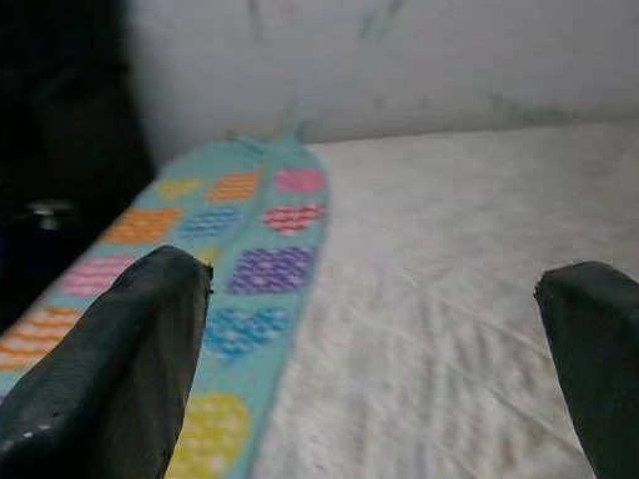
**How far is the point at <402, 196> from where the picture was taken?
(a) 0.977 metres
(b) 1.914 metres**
(a) 0.977 metres

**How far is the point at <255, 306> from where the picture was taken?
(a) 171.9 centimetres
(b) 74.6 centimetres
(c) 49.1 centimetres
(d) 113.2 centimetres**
(b) 74.6 centimetres

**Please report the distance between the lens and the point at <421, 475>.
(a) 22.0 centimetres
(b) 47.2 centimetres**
(b) 47.2 centimetres

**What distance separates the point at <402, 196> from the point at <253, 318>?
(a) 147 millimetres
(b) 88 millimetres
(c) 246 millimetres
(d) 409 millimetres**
(d) 409 millimetres

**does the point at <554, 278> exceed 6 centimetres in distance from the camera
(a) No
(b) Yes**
(b) Yes

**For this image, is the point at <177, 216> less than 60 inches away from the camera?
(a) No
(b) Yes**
(b) Yes

